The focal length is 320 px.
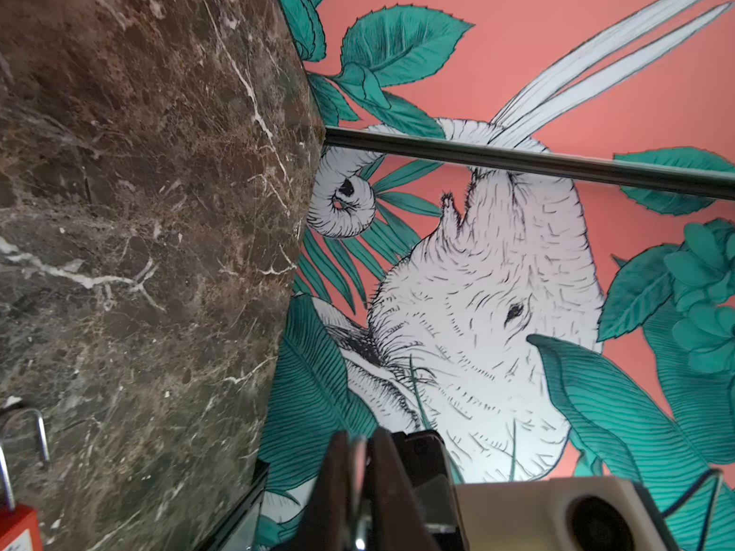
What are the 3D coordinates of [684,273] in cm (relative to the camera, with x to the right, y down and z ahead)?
(65.6, -0.6, 68.1)

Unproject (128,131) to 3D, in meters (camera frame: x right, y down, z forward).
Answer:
(-0.184, -0.103, 0.234)

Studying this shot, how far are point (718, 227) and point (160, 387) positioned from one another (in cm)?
103.6

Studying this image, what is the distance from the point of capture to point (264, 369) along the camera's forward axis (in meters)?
0.589

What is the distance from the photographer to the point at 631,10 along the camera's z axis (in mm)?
404

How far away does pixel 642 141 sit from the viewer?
24.71 inches

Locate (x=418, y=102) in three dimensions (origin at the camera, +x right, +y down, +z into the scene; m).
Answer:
(0.101, -0.324, 0.627)

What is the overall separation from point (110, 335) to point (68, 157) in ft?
0.426

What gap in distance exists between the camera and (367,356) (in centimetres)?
71.7

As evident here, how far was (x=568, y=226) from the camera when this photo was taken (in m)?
0.715

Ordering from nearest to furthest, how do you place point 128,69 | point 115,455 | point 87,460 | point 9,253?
point 9,253
point 128,69
point 87,460
point 115,455

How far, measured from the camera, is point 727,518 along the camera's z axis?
61.9 cm

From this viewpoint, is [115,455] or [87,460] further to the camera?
[115,455]

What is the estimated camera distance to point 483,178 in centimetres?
74.7

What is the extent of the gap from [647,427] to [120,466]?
2.815 feet

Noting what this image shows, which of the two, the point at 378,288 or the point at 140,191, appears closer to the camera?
the point at 140,191

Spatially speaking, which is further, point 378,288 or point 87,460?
point 378,288

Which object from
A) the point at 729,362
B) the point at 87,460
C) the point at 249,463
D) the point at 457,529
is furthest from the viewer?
the point at 729,362

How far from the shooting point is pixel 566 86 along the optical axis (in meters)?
0.533

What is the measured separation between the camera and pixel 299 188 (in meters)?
0.602

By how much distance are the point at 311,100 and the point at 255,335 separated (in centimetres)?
41.4

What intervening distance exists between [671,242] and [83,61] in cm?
96.7

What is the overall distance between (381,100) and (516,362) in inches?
22.87
